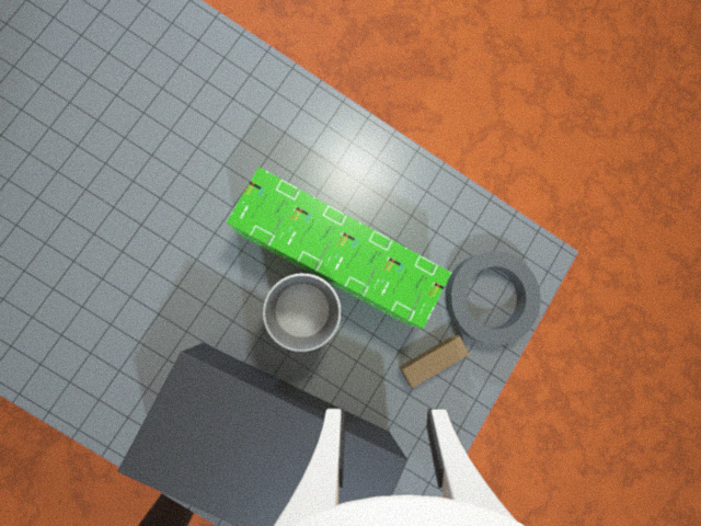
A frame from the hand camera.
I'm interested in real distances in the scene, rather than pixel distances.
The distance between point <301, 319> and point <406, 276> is 14.0 centimetres.
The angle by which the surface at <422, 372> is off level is 0 deg.
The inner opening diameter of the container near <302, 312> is 7.3 centimetres.
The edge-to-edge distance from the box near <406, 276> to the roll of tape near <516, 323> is 2.2 centimetres.
